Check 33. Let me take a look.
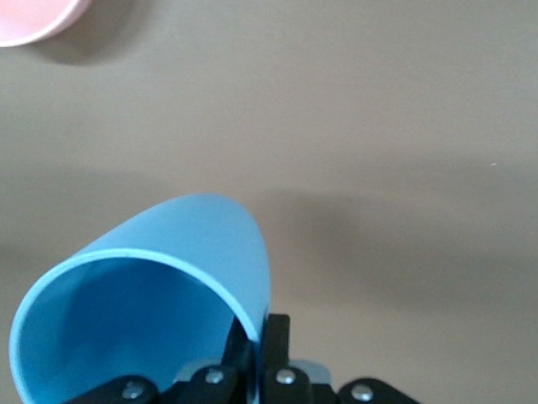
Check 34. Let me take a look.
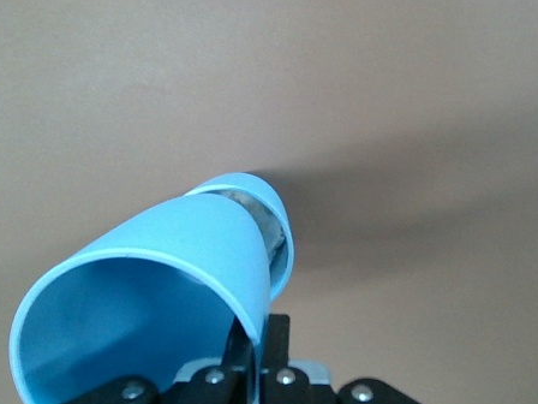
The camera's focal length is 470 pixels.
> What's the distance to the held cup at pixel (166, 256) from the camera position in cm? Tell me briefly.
That's 13cm.
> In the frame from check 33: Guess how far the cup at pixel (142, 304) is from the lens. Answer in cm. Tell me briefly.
The cup at pixel (142, 304) sits about 21cm away.
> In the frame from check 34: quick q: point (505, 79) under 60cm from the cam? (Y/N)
Y.
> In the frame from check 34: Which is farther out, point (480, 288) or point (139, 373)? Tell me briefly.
Point (480, 288) is the more distant one.
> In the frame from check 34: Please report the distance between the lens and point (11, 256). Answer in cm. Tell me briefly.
Roughly 39cm.
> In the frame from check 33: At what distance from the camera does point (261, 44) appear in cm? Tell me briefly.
34cm.
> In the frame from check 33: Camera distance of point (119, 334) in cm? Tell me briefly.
Its depth is about 19cm.
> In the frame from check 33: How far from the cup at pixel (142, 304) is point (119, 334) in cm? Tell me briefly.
I get 2cm.
